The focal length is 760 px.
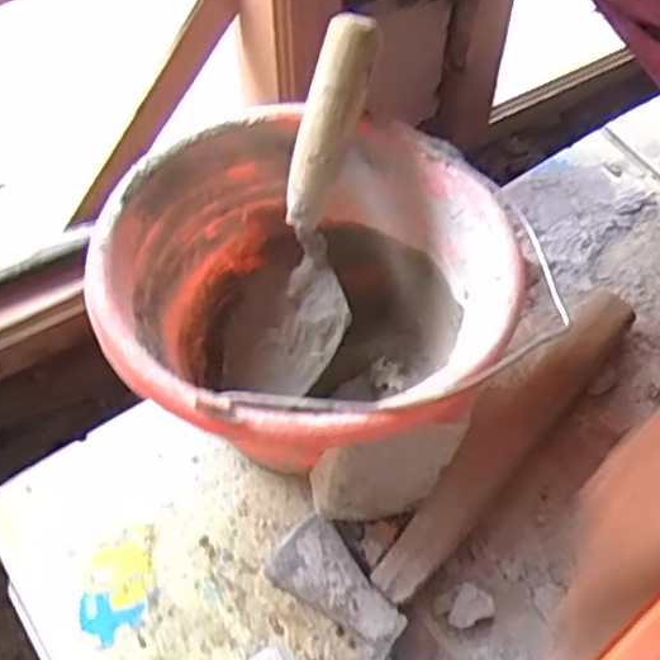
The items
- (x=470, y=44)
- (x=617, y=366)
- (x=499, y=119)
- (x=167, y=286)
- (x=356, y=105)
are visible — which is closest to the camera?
(x=356, y=105)

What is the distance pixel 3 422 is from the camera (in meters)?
0.71

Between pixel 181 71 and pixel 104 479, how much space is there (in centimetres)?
32.7

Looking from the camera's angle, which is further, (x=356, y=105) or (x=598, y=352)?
(x=598, y=352)

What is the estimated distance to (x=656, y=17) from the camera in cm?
50.3

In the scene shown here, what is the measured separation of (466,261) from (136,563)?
11.58 inches

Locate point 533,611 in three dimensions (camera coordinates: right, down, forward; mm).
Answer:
(129, 178, 485)

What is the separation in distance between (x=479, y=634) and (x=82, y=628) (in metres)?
0.25

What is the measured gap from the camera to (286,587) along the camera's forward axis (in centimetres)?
49.2

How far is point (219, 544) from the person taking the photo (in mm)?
512

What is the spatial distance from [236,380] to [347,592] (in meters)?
0.17

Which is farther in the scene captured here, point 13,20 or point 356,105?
point 13,20

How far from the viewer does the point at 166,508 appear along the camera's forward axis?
0.53m

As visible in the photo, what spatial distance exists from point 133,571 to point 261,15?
1.420ft

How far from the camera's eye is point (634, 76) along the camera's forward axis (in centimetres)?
84.6

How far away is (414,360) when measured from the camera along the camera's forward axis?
56.0 centimetres

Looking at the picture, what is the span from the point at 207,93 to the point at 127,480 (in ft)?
1.08

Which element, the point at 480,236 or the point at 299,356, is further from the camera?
the point at 299,356

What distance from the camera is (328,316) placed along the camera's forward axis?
0.53 metres

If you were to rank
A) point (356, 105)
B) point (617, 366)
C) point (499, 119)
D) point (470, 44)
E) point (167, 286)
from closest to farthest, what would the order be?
point (356, 105) → point (167, 286) → point (617, 366) → point (470, 44) → point (499, 119)

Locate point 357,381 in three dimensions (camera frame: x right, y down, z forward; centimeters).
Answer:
(2.0, 3.7, 55.1)

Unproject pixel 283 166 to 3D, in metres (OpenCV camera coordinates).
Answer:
(-0.033, -0.115, 0.537)

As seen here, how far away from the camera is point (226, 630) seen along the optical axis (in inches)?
19.14
